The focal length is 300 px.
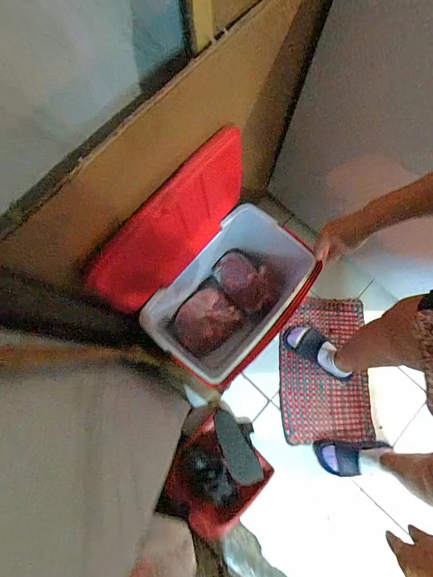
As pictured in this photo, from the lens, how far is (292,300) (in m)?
0.771

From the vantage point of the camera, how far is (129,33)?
0.462m

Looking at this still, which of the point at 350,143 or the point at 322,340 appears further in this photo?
the point at 322,340

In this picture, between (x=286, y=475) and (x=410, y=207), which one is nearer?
(x=410, y=207)

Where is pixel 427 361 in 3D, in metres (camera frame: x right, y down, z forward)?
(0.329, 0.114, 0.474)

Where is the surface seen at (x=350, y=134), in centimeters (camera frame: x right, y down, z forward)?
(37.9, -43.3, 85.6)

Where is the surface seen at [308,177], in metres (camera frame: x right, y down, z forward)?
(0.309, -0.370, 1.014)

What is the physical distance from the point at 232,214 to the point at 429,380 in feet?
1.832

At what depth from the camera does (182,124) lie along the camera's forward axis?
0.516 m

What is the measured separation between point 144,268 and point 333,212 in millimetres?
740

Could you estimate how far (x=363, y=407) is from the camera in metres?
1.031

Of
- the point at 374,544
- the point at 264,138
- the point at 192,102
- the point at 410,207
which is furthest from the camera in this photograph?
the point at 374,544

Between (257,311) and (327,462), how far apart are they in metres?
0.530

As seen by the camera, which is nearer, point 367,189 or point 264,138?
point 264,138

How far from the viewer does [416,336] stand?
0.469m

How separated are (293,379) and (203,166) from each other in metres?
0.783

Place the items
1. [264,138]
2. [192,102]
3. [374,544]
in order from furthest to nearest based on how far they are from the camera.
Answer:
[374,544] > [264,138] > [192,102]

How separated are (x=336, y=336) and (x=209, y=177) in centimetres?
74.1

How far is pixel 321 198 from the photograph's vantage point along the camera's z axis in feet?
3.575

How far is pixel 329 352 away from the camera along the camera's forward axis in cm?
99.9

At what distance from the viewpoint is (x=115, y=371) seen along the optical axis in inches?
27.26

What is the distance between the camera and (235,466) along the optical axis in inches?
37.89

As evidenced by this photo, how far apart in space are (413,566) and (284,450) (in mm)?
641
